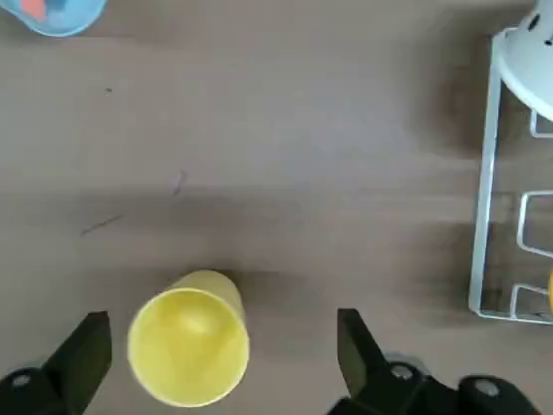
1. What up/down adjustment of the end effector, in its own frame, centers it on the yellow IKEA cup near (188,339) in m?
Down: 0.088 metres
2. Looking down from my wrist, is the yellow IKEA cup near (188,339) off to my left?
Yes
3. Give the along-axis distance from the fingertip plane to the yellow IKEA cup near (188,339). In m, please.
0.134 metres
